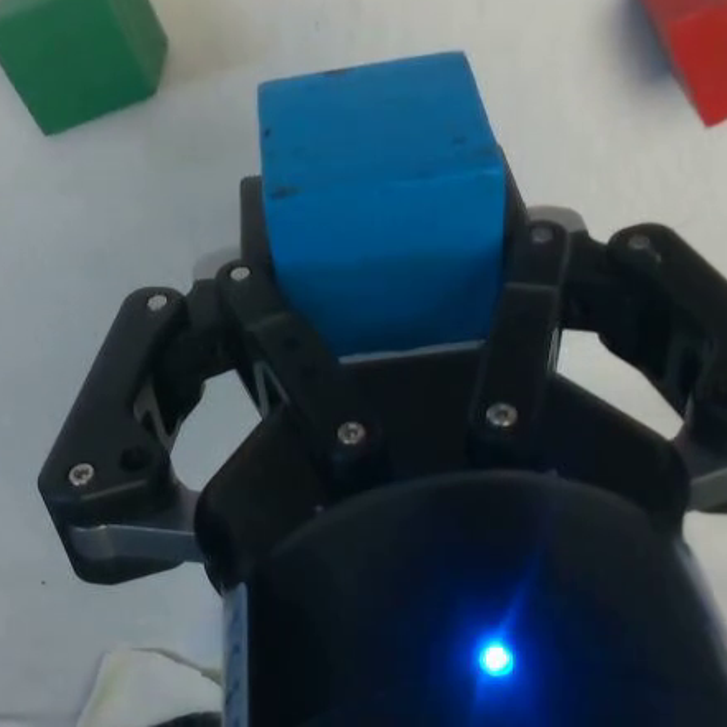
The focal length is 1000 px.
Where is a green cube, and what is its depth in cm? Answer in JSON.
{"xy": [73, 35], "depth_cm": 37.1}
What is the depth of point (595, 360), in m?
0.534
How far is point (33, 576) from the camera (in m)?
0.683
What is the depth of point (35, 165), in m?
0.469
